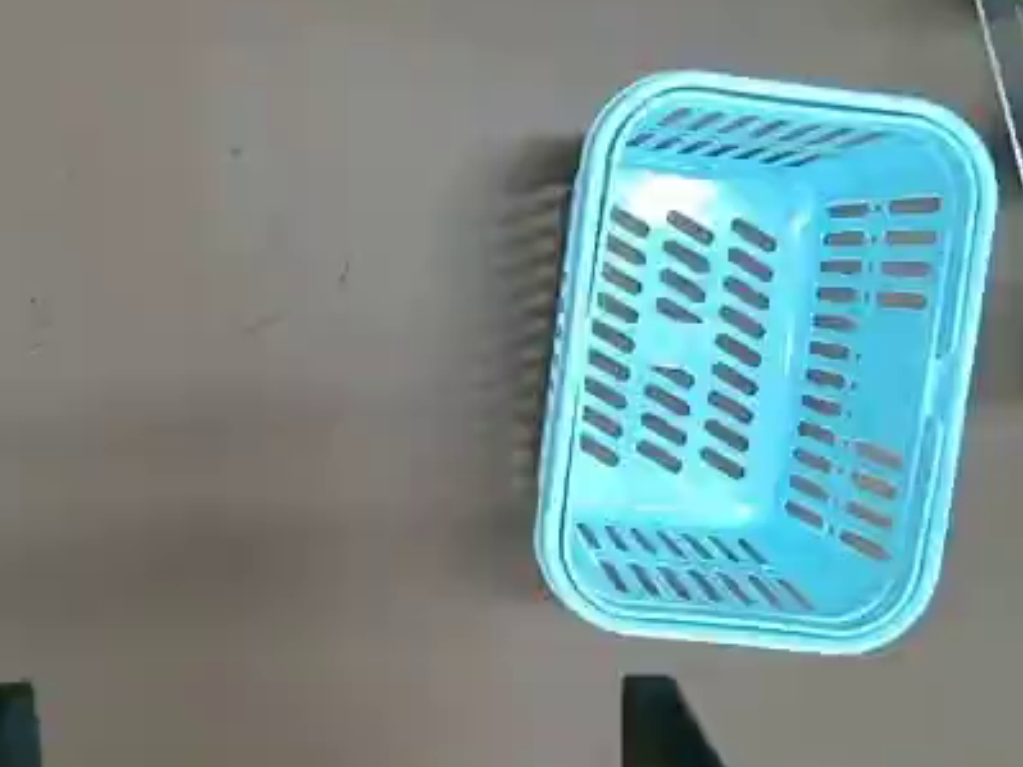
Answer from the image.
- Teleop here, how wide is the blue basket at column 775, row 275 so I can set the jaws?
- 198mm
- Where along the depth axis is the blue basket at column 775, row 275, counting from the camera?
- 620mm
